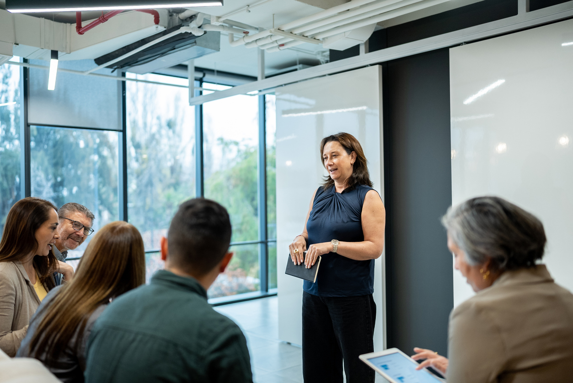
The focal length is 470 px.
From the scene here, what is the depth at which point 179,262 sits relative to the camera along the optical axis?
123 centimetres

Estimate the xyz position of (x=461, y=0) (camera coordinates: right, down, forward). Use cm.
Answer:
(129, -141, 345)

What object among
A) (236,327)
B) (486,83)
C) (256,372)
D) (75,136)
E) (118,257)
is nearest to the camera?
(236,327)

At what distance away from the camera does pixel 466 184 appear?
3.29 m

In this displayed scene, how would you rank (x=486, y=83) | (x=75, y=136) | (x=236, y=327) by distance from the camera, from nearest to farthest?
(x=236, y=327) < (x=486, y=83) < (x=75, y=136)

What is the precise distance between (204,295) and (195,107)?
18.4 feet

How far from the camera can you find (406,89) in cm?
385

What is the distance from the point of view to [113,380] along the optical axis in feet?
3.61

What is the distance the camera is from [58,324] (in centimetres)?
147

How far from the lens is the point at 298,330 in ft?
15.1

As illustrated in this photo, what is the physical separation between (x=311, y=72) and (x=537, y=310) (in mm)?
3462

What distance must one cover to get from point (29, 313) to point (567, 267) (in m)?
2.97

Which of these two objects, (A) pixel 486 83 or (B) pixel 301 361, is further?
(B) pixel 301 361

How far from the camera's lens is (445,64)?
11.8 ft

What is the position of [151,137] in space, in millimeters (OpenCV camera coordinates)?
(-1773, -707, 6113)

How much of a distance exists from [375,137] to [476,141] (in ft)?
2.81

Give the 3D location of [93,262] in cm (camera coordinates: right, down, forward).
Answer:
(-65, 24, 159)

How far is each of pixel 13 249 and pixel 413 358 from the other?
6.01ft

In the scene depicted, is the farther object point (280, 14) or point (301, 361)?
point (301, 361)

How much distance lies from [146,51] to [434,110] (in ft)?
8.44

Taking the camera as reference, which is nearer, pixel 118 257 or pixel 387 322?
pixel 118 257

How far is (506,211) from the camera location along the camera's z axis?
4.15 ft

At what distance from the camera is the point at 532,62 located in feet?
9.75
